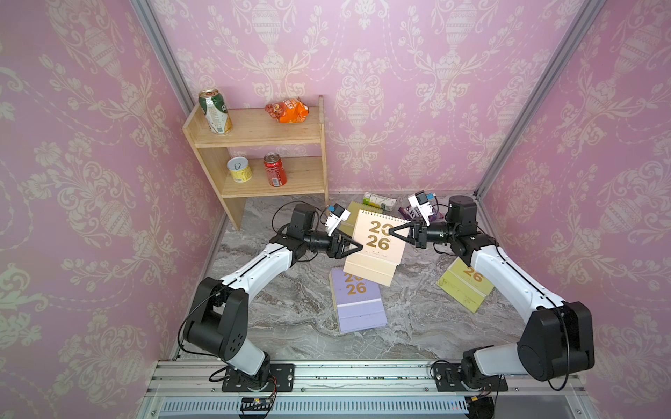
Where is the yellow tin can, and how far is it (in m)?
(239, 167), 0.938 m
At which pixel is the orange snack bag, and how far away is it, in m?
(295, 110), 0.782 m
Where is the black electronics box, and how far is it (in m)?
(246, 403), 0.746 m
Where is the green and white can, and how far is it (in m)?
(212, 103), 0.712 m
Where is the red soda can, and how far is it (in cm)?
(275, 168), 88.3 cm
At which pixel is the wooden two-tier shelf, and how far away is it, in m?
(250, 128), 0.821 m
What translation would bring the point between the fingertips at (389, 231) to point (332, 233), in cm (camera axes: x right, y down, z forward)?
-16.2, 0.4, -1.0
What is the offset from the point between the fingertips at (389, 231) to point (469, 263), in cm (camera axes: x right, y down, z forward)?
16.2, 6.7, -13.6
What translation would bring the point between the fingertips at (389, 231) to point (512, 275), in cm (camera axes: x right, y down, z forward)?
19.9, 7.4, -23.5
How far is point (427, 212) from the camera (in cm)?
70.4
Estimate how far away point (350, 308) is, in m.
0.85
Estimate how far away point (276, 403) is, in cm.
72.1
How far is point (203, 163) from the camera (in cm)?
82.0
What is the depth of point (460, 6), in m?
0.71
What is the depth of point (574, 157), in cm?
76.9
